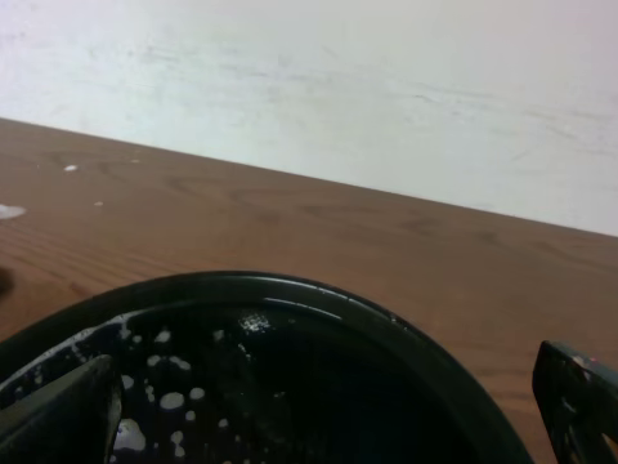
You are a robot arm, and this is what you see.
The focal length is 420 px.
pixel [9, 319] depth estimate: 12.9 in
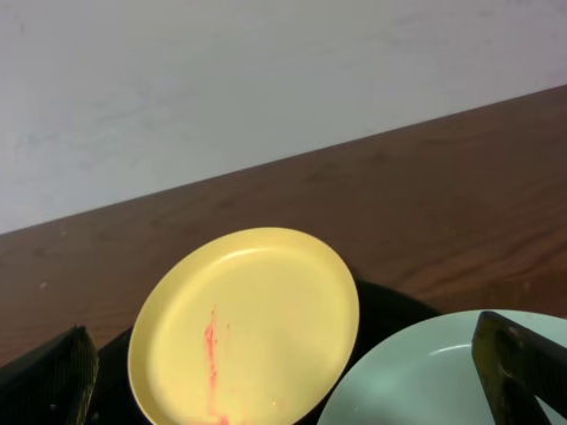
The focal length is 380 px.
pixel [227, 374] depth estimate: 11.0 in
